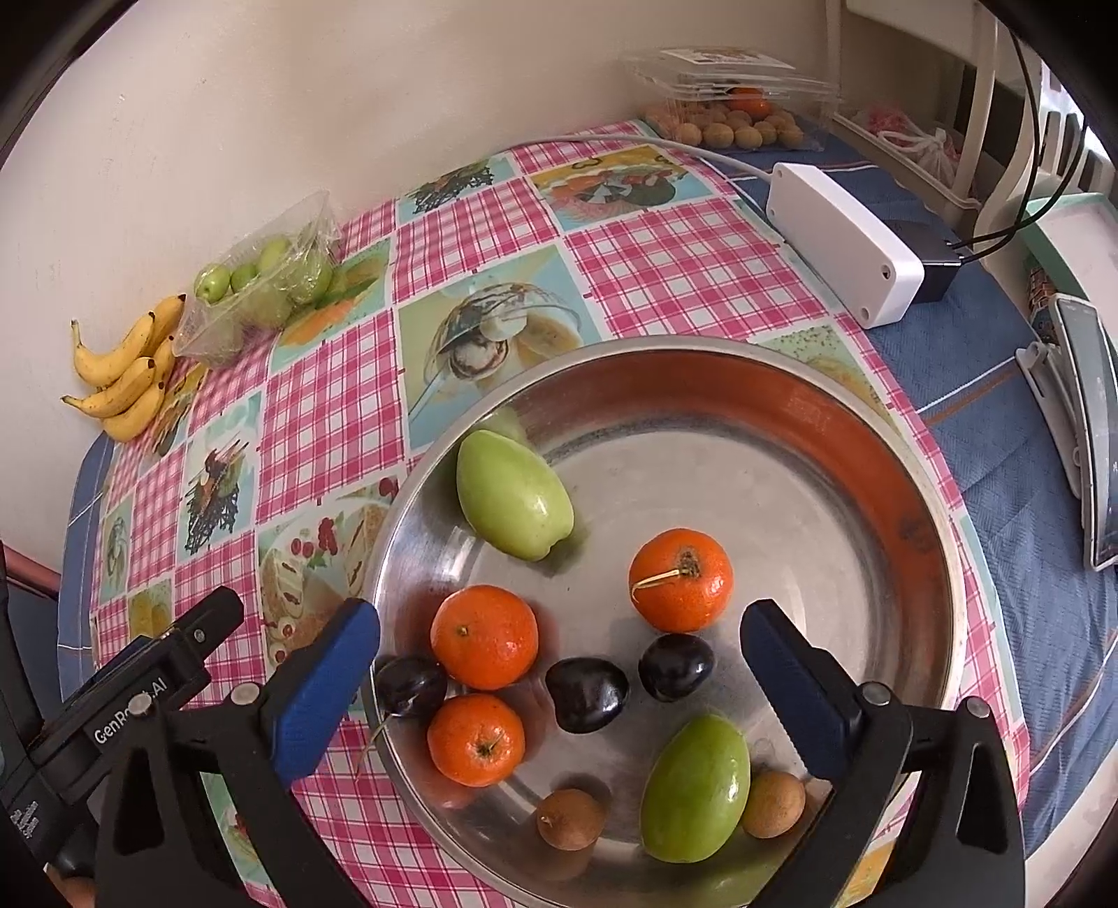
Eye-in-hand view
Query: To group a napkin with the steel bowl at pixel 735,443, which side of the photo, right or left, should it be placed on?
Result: right
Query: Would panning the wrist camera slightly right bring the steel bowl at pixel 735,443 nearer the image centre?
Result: yes
